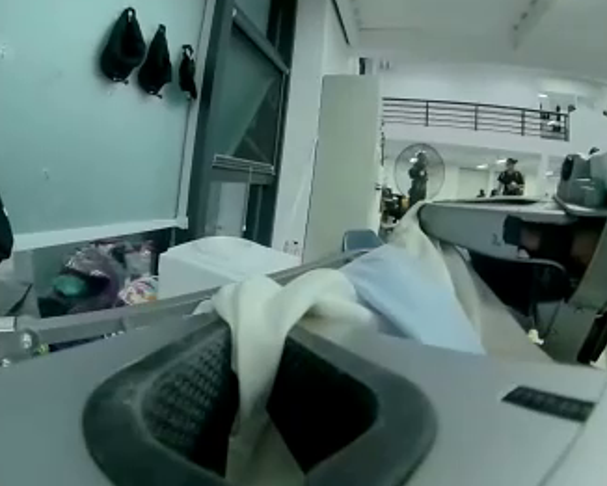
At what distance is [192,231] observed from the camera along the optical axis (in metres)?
1.200

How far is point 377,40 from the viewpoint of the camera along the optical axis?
2.709 m

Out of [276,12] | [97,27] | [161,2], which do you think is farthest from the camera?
[276,12]

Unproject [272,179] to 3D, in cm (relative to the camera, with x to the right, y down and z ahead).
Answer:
(-21.8, -45.6, 201.6)

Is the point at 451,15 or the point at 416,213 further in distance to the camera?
the point at 451,15

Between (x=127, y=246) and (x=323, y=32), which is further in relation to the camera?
(x=323, y=32)

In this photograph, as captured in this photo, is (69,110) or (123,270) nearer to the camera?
(69,110)

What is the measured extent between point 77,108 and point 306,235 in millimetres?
1632

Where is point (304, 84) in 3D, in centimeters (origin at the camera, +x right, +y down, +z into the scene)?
(4.0, -114.4, 185.6)

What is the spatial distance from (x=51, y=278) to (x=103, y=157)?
567 millimetres

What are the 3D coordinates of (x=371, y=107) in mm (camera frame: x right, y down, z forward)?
(490, -892, 1769)

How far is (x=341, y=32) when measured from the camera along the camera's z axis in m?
2.374

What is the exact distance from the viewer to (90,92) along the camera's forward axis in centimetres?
62.3

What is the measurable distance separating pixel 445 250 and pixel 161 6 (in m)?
1.231

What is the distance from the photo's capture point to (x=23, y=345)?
0.180 meters

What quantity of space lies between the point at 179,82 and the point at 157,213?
1.860ft

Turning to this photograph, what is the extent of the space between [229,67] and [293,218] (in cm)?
111.1

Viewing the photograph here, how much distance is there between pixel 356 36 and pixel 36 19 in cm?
324.5

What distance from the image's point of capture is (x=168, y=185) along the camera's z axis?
3.591 feet

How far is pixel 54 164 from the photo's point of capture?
595 mm

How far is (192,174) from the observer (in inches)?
45.30

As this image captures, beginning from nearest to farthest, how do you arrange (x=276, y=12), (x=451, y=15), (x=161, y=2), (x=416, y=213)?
(x=416, y=213) < (x=161, y=2) < (x=276, y=12) < (x=451, y=15)

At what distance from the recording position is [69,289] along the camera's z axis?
90.0 centimetres
